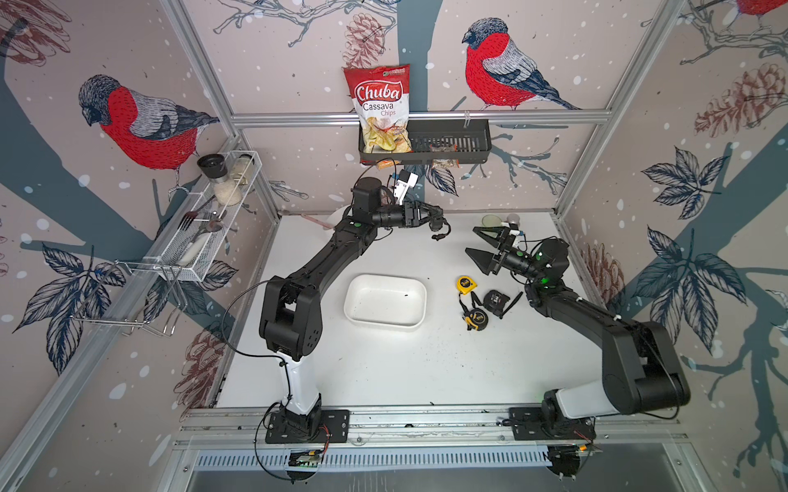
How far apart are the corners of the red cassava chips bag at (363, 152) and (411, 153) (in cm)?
14.6
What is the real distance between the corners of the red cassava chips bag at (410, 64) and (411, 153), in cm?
23.8
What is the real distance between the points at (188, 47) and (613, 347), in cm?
114.5
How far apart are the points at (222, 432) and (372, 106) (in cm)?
93.9
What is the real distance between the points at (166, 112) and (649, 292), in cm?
135.3
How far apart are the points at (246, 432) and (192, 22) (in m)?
1.05
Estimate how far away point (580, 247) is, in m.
1.16
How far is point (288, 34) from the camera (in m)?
0.80
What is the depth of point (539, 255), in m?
0.67
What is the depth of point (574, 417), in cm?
60.9
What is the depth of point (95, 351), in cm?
51.1
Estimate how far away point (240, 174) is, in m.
0.85
